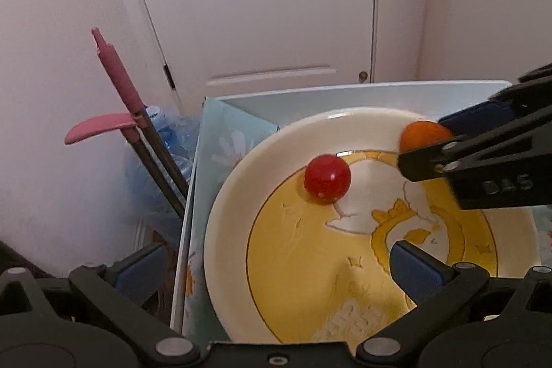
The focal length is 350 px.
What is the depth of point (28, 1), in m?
0.553
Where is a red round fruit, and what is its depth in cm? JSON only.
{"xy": [326, 174], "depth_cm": 22.3}
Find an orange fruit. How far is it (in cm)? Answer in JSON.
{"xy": [433, 131], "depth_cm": 19.7}
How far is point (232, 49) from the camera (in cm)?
119.5
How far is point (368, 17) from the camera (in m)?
1.104
